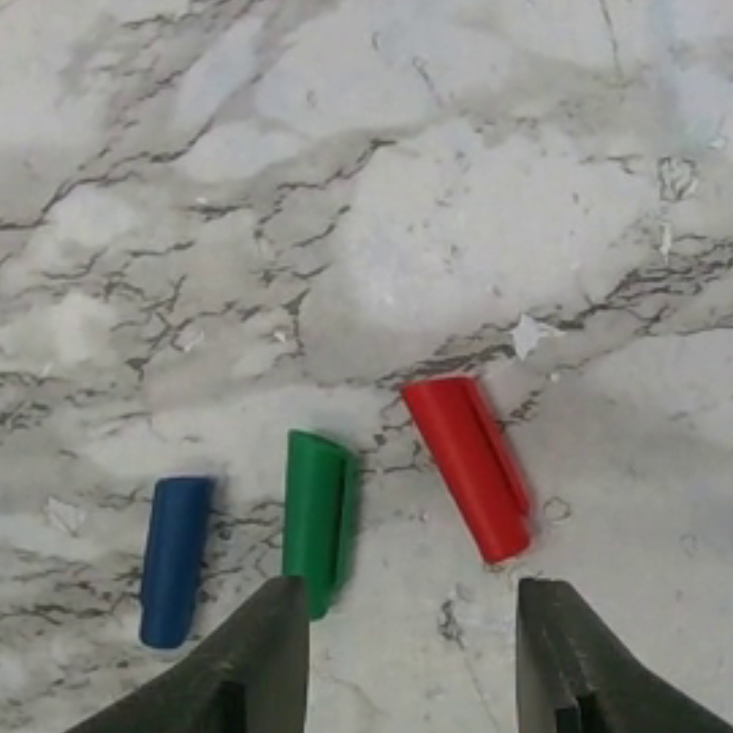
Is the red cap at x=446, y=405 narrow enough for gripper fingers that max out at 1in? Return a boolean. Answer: true
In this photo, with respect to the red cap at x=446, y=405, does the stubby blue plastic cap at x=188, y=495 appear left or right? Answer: left
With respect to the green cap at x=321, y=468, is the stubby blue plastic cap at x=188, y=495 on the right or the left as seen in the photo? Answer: left
